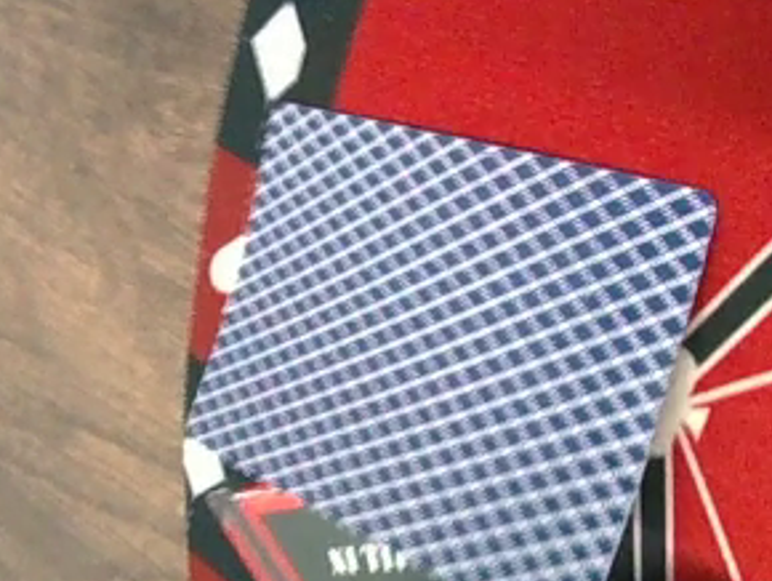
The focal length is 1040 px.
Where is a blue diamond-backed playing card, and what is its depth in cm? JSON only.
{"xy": [451, 334], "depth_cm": 15.5}
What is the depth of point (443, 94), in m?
0.158
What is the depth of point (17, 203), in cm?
25.2
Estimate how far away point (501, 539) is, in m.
0.145
